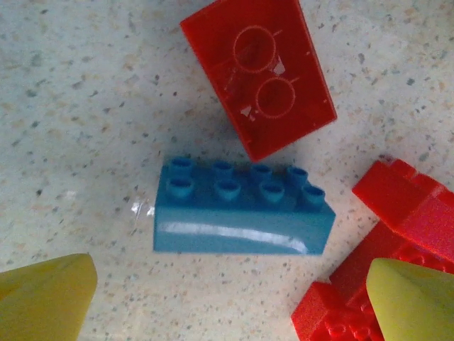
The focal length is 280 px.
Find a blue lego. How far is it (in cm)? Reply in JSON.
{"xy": [241, 217], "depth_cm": 9.3}
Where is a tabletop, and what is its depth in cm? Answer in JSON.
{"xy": [85, 106], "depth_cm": 10.1}
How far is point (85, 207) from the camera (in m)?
0.119
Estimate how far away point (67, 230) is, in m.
0.122
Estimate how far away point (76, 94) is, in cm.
9.8
